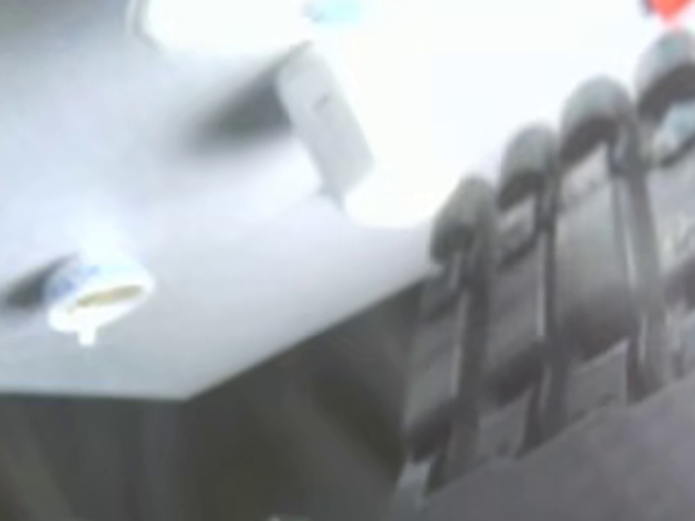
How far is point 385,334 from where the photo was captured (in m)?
0.773

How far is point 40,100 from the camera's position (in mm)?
224

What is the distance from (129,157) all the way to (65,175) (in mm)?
21

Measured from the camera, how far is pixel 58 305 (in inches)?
12.54

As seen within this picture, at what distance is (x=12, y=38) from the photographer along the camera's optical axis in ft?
0.645

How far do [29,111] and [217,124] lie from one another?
0.223 feet

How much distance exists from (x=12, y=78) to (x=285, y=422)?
0.592 meters

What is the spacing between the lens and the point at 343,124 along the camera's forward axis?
0.250m

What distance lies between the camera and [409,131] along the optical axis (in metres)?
0.259

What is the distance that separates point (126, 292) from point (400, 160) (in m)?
0.152

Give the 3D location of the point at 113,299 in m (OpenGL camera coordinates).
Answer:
(-0.100, -0.018, -0.340)

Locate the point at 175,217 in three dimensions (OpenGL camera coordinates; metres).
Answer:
(-0.072, 0.018, -0.336)

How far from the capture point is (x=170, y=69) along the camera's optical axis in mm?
236

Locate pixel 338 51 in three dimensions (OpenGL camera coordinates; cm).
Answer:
(-0.2, 7.0, -25.9)

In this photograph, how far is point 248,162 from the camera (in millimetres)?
318

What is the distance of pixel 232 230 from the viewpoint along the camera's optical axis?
0.383 m

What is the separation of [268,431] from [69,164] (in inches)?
21.33
